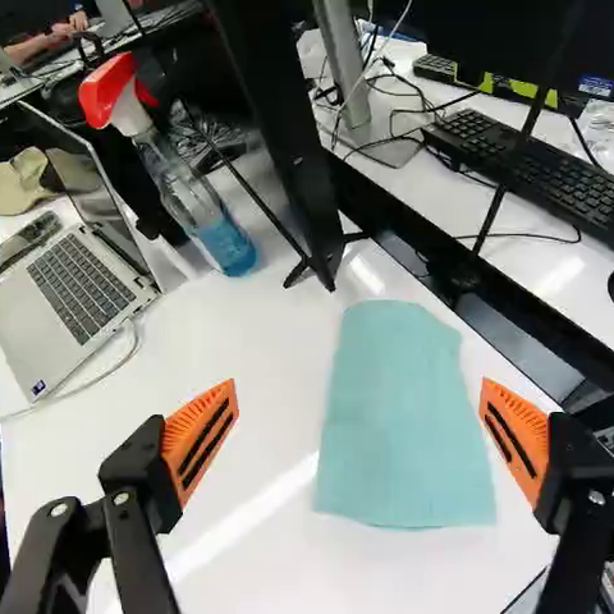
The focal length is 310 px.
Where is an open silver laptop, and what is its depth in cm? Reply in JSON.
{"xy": [77, 283], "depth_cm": 51.7}
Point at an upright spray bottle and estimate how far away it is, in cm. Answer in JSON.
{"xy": [209, 218], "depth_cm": 39.9}
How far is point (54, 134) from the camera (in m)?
0.404
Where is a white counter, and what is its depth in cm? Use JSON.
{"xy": [252, 333], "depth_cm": 43.1}
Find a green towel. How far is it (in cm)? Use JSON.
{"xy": [401, 424], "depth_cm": 32.3}
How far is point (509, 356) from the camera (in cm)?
40.0
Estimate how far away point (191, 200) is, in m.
0.383
